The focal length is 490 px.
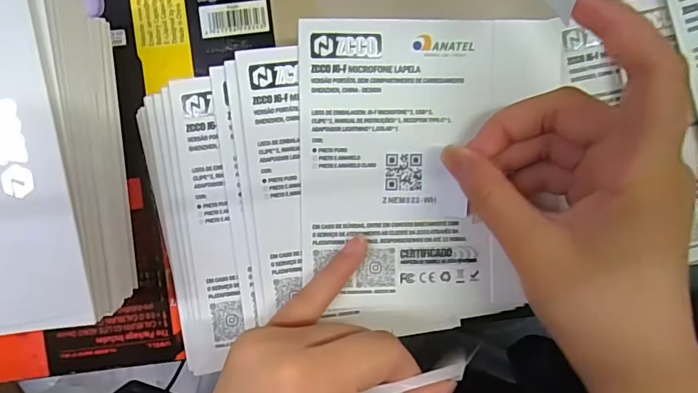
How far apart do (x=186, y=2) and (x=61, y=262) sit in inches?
4.92

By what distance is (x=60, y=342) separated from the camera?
0.220 m

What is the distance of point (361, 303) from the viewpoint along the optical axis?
0.210 m

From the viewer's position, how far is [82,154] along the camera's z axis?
174 mm

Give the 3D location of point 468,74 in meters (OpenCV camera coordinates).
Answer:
(0.050, -0.051, 0.208)

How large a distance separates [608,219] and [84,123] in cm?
18.3

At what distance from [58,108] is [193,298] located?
0.092 metres

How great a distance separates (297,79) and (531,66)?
97mm

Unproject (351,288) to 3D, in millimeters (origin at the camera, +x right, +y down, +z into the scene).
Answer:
(1, 39, 209)

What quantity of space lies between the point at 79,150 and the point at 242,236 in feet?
0.229

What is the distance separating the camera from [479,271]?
0.700ft

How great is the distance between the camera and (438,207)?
0.692 ft

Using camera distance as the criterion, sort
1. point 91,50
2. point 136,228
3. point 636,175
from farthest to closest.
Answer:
1. point 136,228
2. point 91,50
3. point 636,175

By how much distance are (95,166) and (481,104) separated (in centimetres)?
15.7

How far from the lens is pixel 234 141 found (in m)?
0.202

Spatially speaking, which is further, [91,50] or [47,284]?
[91,50]

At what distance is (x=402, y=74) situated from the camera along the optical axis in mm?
204

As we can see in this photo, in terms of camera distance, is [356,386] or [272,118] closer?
[356,386]

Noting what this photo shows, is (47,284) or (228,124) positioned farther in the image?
(228,124)

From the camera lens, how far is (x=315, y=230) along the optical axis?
20.5cm

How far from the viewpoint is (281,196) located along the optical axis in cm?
20.4

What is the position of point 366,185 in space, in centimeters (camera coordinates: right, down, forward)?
(0.7, -0.5, 20.6)

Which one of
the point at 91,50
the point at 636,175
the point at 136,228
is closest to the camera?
the point at 636,175
